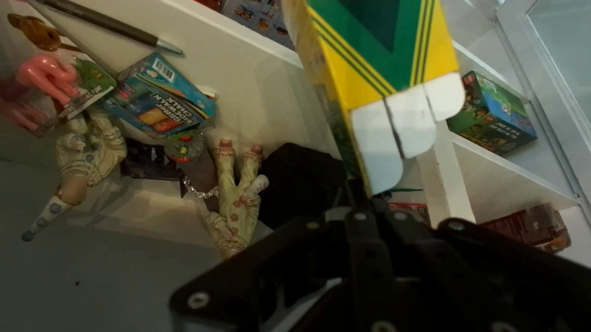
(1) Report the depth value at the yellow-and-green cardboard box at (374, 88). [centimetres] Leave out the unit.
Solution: 13.2
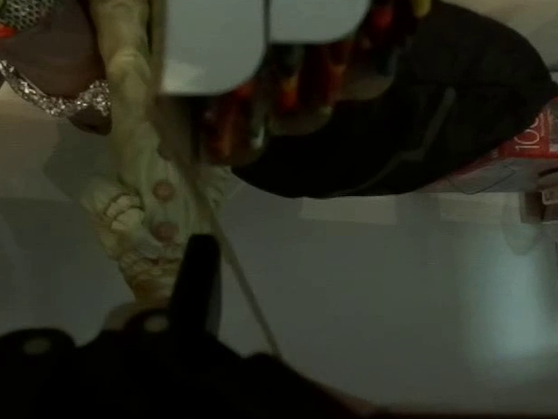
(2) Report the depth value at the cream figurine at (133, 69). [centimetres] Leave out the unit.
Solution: 30.6
